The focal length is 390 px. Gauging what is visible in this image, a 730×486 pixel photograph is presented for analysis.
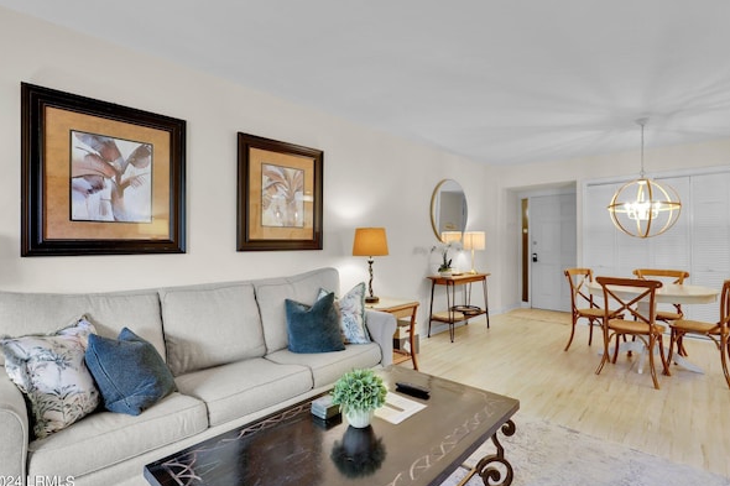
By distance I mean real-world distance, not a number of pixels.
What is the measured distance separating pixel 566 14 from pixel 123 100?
8.57 ft

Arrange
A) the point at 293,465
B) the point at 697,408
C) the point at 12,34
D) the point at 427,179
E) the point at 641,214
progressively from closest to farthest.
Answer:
the point at 293,465
the point at 12,34
the point at 697,408
the point at 641,214
the point at 427,179

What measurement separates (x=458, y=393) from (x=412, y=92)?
2291 mm

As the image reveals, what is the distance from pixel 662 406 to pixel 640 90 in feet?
7.82

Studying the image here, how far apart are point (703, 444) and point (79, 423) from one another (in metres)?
3.25

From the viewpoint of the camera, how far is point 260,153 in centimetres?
308

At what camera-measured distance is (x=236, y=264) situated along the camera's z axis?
2.96 m

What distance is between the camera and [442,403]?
70.8 inches

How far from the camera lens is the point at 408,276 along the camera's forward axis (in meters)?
4.47

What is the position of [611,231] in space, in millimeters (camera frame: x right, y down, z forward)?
(3295, -148, 5077)

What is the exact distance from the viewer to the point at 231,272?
9.62 feet

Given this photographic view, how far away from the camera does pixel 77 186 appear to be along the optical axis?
223 cm

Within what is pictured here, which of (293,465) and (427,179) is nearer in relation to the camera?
(293,465)

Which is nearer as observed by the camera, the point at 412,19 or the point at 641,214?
the point at 412,19

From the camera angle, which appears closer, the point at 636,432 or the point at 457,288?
the point at 636,432

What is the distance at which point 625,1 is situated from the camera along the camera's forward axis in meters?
1.91

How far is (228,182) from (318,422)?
6.40 ft

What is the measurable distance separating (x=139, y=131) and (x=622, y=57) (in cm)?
314

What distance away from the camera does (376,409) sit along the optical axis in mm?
1674

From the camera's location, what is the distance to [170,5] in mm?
1992

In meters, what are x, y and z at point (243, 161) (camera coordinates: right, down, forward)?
(-0.93, -0.62, 2.96)

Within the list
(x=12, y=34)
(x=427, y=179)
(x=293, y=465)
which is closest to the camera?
(x=293, y=465)

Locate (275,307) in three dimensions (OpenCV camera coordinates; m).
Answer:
(-0.64, 0.46, 2.75)
